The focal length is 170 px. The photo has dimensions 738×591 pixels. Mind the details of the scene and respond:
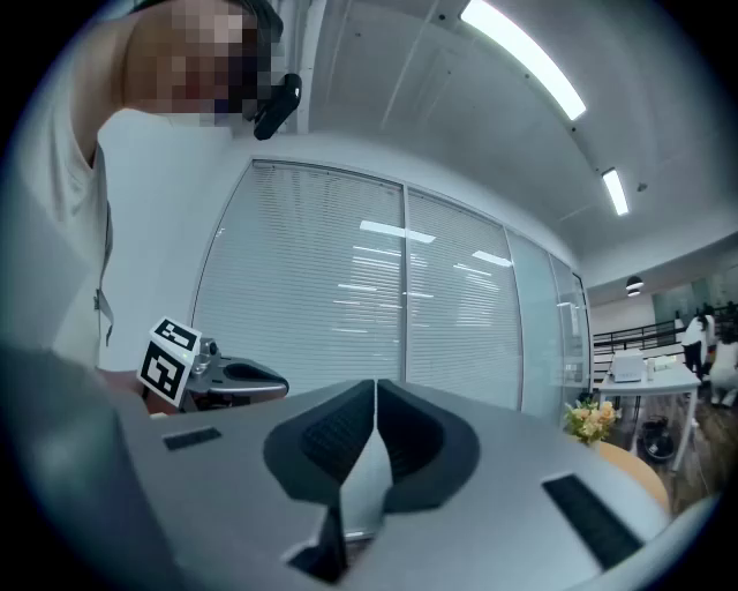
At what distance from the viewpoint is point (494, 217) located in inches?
55.09

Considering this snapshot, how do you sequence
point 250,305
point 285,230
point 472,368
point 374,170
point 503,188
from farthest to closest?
point 503,188 → point 374,170 → point 472,368 → point 285,230 → point 250,305

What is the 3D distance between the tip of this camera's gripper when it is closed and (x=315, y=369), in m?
0.759

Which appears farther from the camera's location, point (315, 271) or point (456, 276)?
point (456, 276)

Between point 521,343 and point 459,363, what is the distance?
737mm

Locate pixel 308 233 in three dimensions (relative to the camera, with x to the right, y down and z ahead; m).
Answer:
(-0.357, -0.324, 0.880)

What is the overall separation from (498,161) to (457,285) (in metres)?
2.332

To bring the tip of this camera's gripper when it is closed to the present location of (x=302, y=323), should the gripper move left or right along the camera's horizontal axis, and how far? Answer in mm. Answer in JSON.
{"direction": "left", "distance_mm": 331}

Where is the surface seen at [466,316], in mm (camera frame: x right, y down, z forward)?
(602, 152, 1060)

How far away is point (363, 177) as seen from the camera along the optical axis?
107.1 centimetres

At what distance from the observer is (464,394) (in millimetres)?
937

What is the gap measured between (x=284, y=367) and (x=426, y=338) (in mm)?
745

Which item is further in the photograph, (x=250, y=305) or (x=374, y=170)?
(x=374, y=170)

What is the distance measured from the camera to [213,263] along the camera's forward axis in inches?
27.76

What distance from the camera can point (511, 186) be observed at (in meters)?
1.822

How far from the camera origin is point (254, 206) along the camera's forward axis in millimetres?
825

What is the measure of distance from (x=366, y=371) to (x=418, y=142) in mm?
2012

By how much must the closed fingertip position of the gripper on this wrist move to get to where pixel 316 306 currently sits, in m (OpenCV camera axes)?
(-0.273, 0.009, 0.709)

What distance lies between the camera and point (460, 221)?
1.267m

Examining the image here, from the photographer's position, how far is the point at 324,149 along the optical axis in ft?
3.407

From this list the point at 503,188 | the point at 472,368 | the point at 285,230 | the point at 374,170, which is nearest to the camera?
the point at 285,230

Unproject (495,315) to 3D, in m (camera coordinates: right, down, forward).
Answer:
(0.898, 0.164, 1.142)

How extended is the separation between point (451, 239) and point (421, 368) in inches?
35.67

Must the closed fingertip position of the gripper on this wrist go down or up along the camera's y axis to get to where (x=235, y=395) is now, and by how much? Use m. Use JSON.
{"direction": "down", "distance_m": 0.072}

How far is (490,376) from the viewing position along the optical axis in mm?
1022

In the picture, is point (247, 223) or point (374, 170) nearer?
point (247, 223)

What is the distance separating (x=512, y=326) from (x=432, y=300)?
0.815 metres
